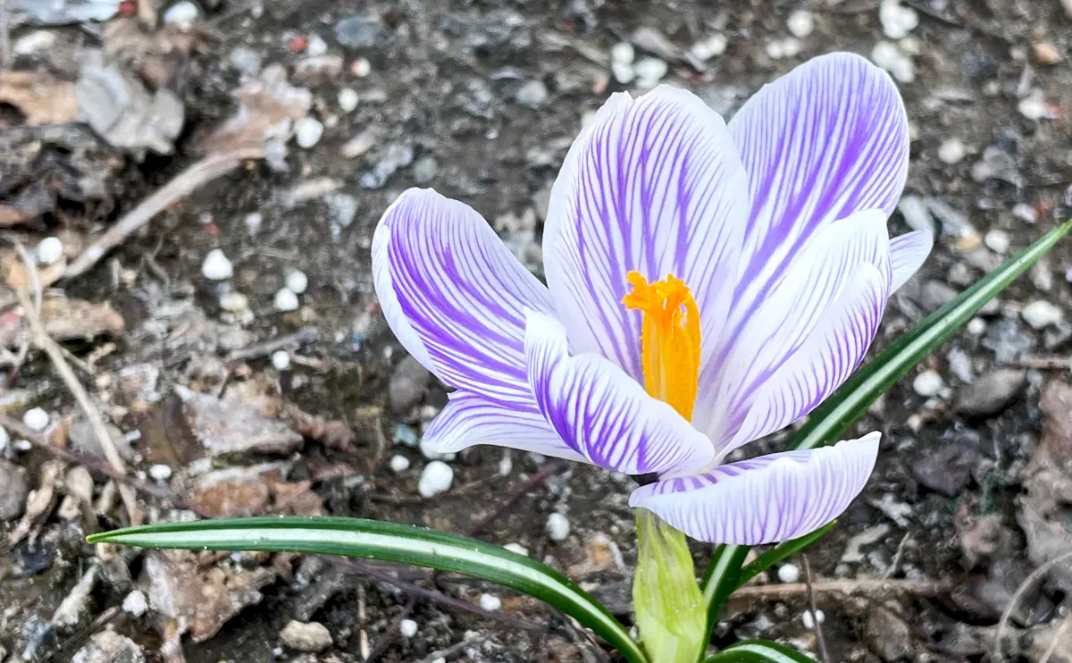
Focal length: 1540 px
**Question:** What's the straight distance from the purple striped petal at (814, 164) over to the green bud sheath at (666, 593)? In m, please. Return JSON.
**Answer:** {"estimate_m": 0.061}

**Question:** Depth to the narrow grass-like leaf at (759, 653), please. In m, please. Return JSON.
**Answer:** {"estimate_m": 0.206}

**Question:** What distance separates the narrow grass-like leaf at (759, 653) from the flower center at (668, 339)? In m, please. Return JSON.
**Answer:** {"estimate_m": 0.045}

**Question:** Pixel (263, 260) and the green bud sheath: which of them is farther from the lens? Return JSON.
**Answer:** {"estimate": "pixel (263, 260)"}

